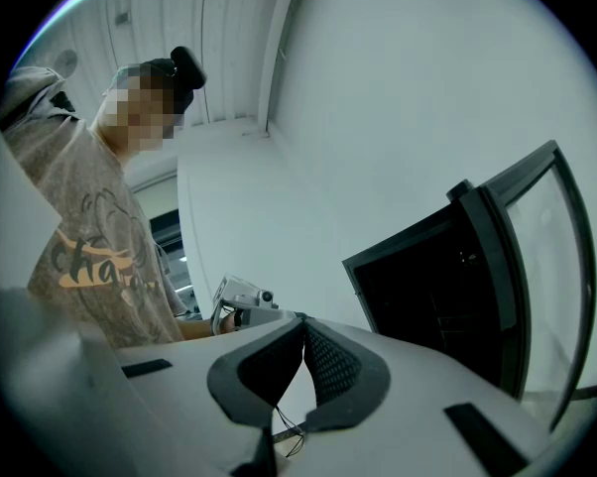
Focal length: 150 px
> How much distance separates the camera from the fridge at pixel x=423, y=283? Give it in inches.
17.9in
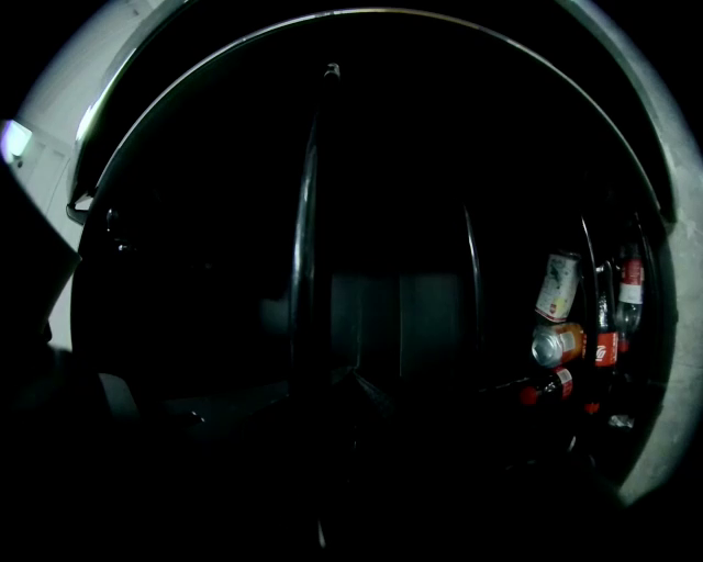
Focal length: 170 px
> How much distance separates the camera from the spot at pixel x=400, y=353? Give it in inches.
10.1in
